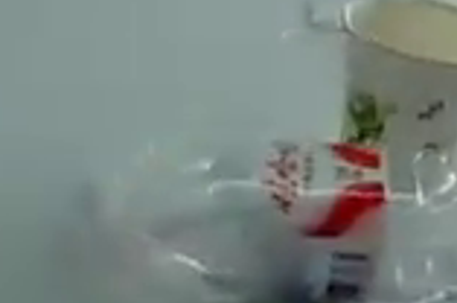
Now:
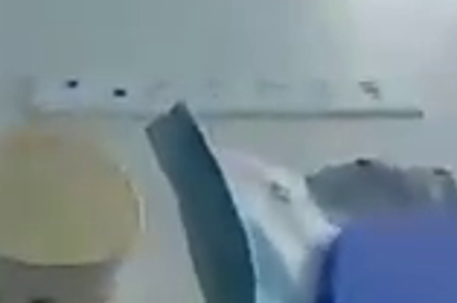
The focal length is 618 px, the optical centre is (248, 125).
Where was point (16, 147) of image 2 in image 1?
[381, 4]
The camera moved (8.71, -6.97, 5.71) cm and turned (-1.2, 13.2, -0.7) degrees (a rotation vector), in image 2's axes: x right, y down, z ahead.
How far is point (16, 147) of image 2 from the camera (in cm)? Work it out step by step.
Match in image 1: (381, 4)
Lens distortion: too large to triangulate
Depth by eye ≈ 22.6 cm
